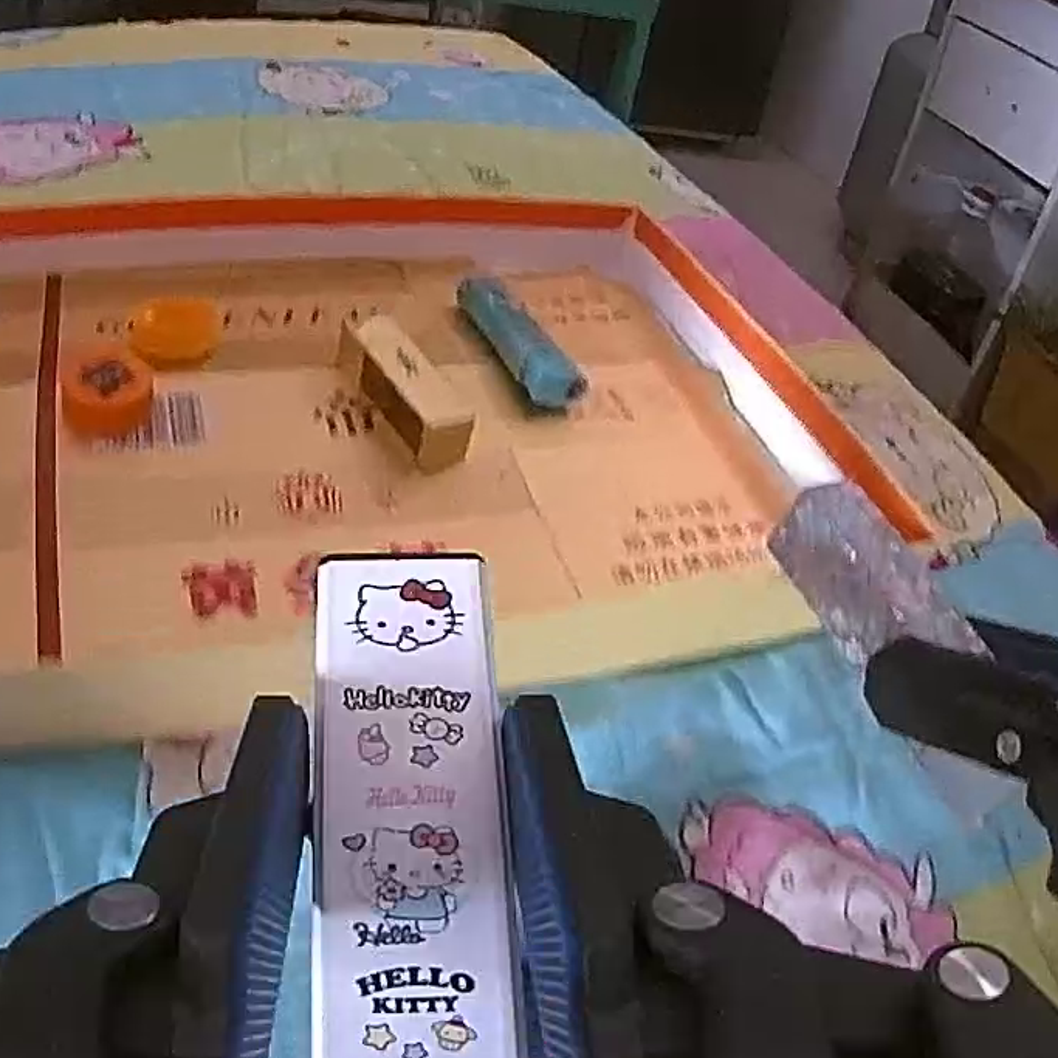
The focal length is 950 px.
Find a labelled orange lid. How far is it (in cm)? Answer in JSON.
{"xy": [106, 392], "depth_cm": 28.4}
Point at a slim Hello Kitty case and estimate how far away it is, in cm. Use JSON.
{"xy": [415, 916], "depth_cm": 10.7}
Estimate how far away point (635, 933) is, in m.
0.074
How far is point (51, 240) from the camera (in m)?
0.356
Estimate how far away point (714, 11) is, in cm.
198.4
